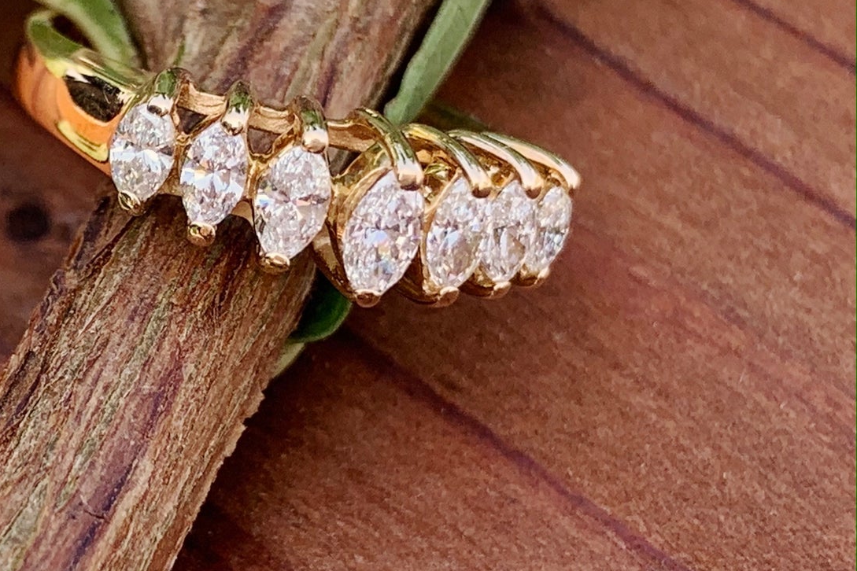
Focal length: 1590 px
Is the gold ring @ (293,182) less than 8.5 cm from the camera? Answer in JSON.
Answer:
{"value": true}
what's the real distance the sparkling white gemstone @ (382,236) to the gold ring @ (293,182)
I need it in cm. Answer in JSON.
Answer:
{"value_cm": 0.4}
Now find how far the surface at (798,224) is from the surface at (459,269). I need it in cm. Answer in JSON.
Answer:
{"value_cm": 1.8}
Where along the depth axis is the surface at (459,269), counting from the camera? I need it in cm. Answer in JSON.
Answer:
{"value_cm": 6.0}
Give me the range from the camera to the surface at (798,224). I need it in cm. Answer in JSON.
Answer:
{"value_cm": 6.8}
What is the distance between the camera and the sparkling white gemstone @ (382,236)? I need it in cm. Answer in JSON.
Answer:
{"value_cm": 5.6}
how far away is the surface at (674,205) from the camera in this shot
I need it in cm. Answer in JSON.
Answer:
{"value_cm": 6.8}
